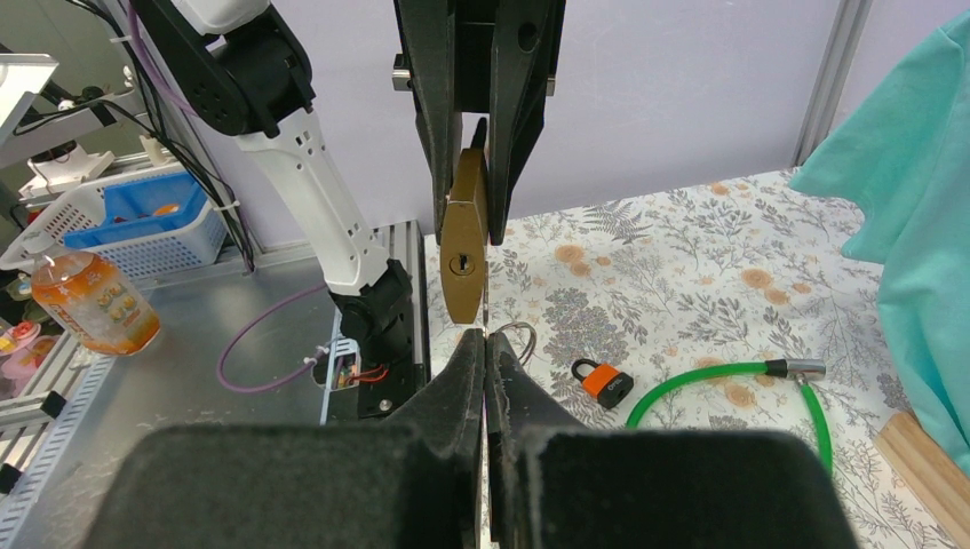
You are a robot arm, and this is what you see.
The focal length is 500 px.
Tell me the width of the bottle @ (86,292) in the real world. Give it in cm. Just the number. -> 10.3
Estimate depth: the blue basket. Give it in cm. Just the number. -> 92.9
